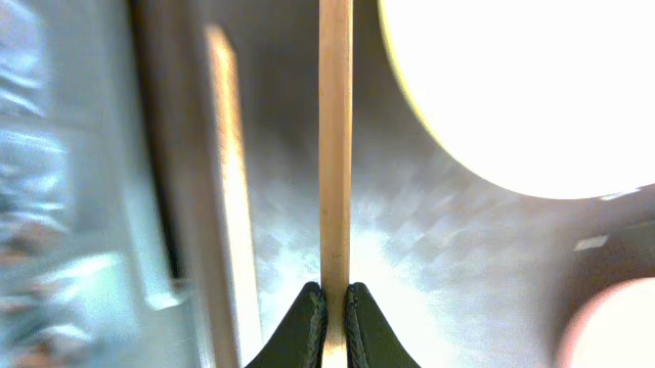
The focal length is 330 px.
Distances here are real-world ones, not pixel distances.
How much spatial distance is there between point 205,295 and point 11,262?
0.083m

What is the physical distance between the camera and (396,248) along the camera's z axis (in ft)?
0.507

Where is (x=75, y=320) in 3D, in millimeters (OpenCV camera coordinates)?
(-115, 61, 149)

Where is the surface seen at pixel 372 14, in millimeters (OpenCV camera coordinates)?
(17, -68, 133)

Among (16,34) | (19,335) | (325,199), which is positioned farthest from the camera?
(19,335)

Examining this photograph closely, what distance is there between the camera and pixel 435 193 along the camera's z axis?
151 mm

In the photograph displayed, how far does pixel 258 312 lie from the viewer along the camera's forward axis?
15.6 centimetres

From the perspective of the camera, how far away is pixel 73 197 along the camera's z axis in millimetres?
139

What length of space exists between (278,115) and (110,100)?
0.218 feet

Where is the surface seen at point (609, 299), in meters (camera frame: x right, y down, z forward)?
(0.139, 0.057, 0.163)

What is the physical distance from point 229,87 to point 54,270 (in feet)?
0.366

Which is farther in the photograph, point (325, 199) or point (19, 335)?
point (19, 335)

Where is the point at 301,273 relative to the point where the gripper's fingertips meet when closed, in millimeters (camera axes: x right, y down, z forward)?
(-12, 7, 59)

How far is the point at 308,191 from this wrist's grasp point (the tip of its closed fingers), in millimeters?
61

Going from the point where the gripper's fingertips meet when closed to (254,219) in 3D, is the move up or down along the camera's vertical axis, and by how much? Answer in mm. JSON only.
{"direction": "up", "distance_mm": 18}

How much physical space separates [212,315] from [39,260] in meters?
0.078

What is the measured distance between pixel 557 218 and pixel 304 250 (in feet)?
0.393

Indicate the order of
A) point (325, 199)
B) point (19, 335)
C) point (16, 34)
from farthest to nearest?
1. point (19, 335)
2. point (16, 34)
3. point (325, 199)

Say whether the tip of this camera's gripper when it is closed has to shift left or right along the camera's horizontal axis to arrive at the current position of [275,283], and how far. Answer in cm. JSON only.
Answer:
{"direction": "left", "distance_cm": 2.4}

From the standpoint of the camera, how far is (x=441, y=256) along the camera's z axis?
0.513 feet

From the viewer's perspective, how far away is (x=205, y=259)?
149mm

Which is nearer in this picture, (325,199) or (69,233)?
(325,199)

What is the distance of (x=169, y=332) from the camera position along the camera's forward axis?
152 mm

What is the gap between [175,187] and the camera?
14.2 cm

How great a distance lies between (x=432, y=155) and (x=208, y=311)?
0.125 meters

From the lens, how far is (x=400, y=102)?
0.470ft

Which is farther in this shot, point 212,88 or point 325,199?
point 212,88
